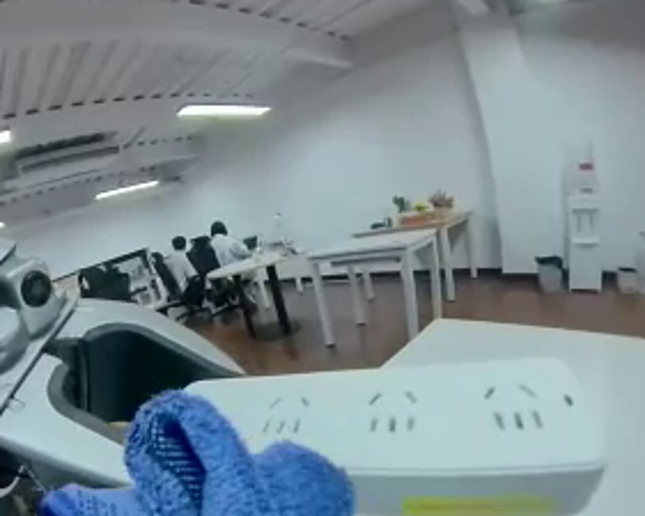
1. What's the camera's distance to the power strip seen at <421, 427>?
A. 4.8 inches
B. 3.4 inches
B
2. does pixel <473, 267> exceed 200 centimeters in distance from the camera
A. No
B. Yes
B
